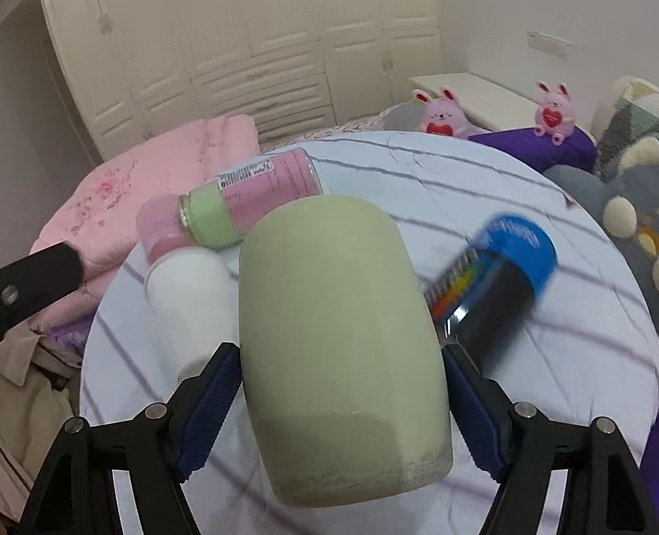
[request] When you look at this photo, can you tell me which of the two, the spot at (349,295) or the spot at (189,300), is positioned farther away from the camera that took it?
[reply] The spot at (189,300)
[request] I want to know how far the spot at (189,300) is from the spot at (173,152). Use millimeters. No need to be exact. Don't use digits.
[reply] One thousand one hundred eleven millimetres
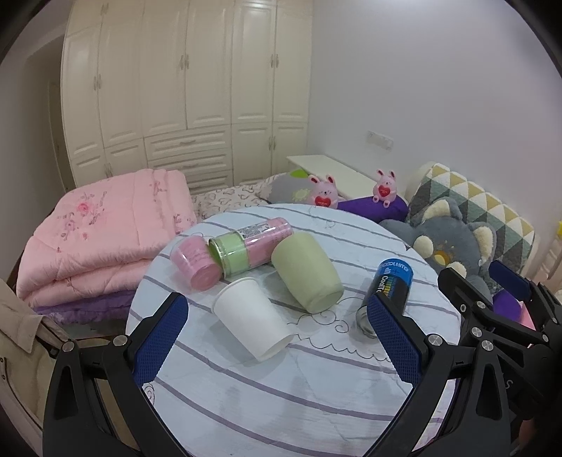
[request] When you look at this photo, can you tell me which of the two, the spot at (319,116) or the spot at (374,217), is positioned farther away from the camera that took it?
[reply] The spot at (319,116)
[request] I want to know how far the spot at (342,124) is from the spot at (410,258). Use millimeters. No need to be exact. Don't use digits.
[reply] One thousand five hundred twelve millimetres
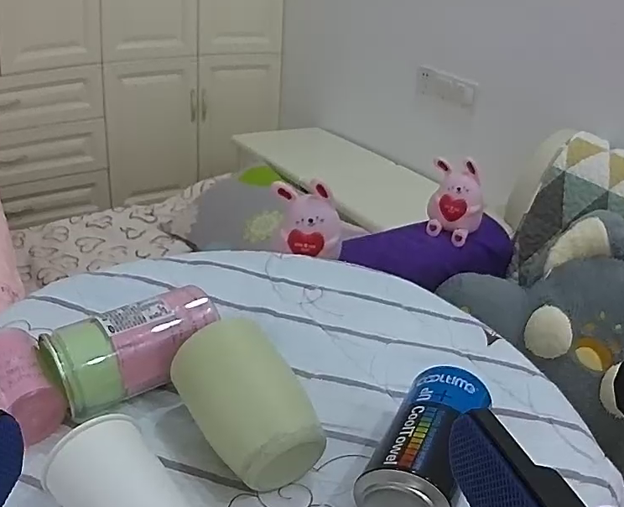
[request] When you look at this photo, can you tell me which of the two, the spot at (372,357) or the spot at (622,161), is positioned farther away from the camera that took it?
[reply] The spot at (622,161)
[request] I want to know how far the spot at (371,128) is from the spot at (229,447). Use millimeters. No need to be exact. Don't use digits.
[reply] One thousand six hundred eleven millimetres
